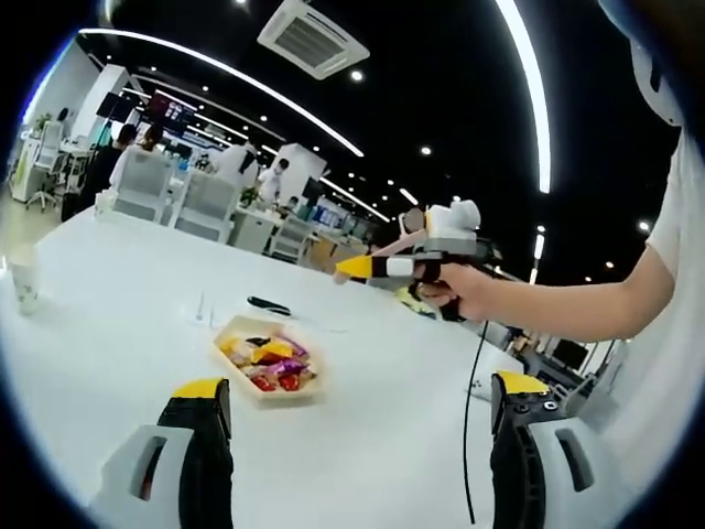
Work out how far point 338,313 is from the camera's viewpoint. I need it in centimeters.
80 centimeters.

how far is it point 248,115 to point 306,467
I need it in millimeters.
5955 millimeters.

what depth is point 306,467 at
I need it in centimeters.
20 centimeters.

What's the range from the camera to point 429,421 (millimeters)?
390 millimeters.

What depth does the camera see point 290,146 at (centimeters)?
481 centimeters.

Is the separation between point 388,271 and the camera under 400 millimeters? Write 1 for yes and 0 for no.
1

